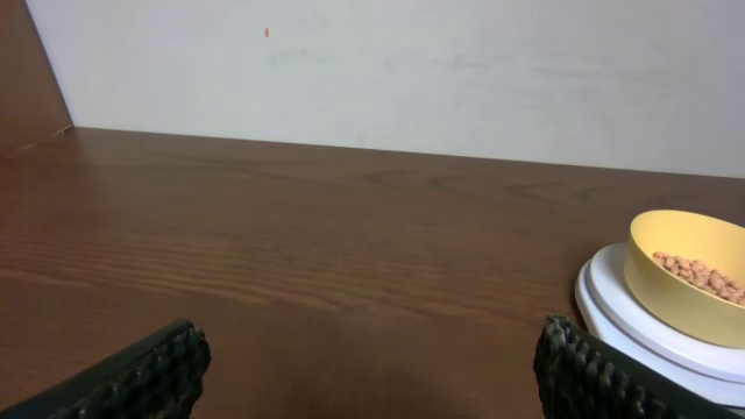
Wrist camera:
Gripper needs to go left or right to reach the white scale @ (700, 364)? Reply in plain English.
To bring the tool in line with the white scale, nudge it right.
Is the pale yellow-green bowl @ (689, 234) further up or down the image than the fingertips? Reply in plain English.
The pale yellow-green bowl @ (689, 234) is further up in the image.
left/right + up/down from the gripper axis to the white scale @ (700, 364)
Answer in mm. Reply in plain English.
The sideways and vertical offset from the gripper's axis to the white scale @ (700, 364) is 223 millimeters to the right and 136 millimeters down.
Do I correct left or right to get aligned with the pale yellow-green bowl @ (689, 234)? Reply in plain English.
The pale yellow-green bowl lies to the gripper's right.
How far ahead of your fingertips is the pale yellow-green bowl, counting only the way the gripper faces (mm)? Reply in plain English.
Looking down the gripper's axis, the fingertips are behind the pale yellow-green bowl by 214 millimeters.
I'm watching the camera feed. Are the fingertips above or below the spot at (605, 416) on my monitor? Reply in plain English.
In the picture, the fingertips are above the spot at (605, 416).
